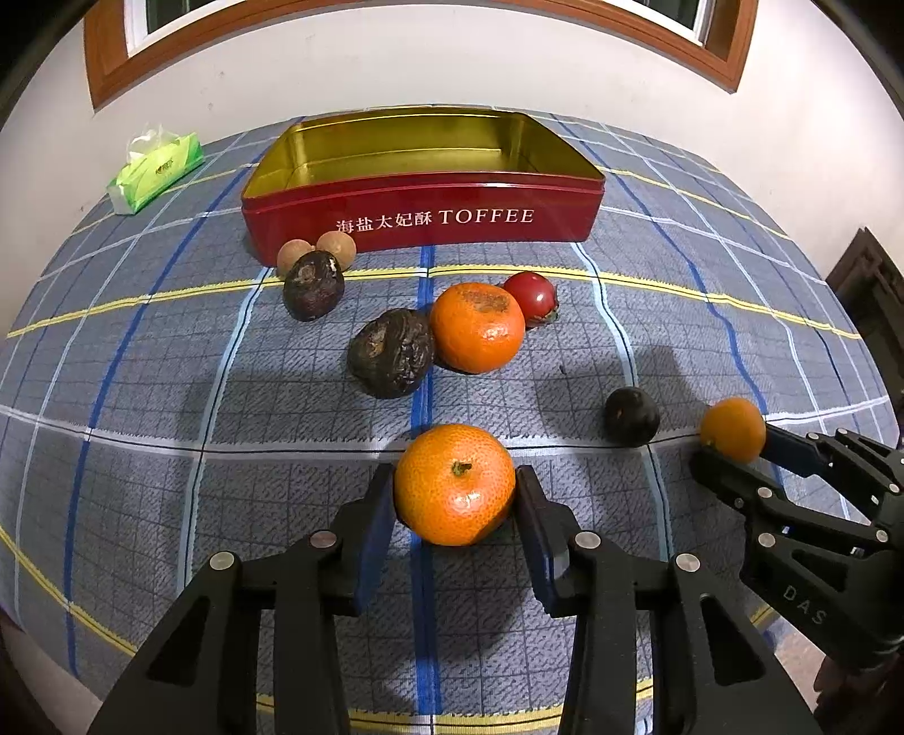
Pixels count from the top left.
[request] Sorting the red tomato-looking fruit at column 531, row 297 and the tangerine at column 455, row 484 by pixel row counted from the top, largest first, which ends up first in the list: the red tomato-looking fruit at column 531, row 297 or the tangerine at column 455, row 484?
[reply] the tangerine
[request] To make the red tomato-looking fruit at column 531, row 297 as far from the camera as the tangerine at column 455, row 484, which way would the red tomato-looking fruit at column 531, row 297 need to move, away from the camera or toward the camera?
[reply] toward the camera
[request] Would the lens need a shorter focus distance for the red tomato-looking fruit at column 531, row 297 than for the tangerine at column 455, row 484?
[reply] no
